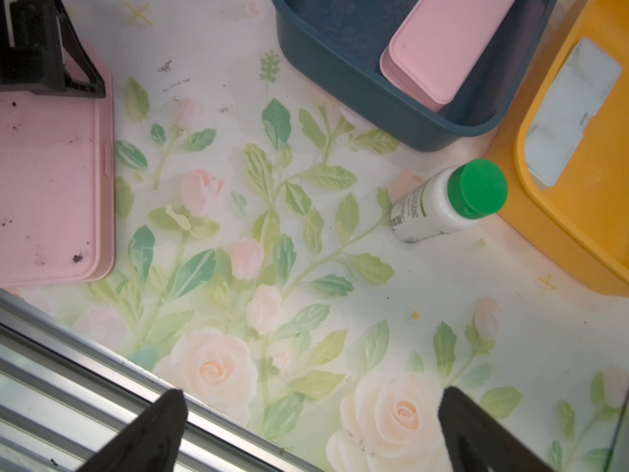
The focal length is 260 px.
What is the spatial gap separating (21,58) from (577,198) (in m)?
0.539

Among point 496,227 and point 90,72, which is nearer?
point 90,72

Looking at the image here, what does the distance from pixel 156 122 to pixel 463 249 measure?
34.6cm

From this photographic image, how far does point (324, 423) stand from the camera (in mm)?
250

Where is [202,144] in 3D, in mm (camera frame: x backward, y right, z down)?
(-267, -113, -85)

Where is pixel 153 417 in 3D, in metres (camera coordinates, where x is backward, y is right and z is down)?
(-0.075, -0.047, 0.050)

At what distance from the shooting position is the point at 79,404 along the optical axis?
21.7 centimetres

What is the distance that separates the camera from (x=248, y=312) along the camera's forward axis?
0.828ft

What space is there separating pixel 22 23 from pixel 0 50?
0.80 inches

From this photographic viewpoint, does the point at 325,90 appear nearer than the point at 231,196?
No

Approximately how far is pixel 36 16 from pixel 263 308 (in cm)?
24.5

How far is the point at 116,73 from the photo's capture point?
0.855ft

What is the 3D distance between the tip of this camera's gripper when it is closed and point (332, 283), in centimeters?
17.8

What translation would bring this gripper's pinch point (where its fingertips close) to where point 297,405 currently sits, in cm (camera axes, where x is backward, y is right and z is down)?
(-15.5, -1.6, 9.8)

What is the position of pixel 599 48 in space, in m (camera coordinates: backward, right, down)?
(-0.337, 0.348, -0.213)

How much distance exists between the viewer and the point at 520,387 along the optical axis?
0.950 feet

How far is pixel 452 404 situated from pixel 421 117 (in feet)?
0.710

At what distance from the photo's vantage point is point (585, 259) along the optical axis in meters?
0.270

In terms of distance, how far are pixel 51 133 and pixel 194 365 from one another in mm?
217

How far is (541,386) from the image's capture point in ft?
0.965

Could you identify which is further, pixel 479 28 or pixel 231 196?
pixel 479 28

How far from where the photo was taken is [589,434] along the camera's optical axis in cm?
29.6

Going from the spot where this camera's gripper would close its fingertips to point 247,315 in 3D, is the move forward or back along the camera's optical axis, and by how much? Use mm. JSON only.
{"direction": "forward", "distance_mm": 158}

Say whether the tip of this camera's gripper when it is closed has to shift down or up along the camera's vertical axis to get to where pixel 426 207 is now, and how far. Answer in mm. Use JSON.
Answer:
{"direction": "up", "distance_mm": 76}

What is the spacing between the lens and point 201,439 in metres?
0.231
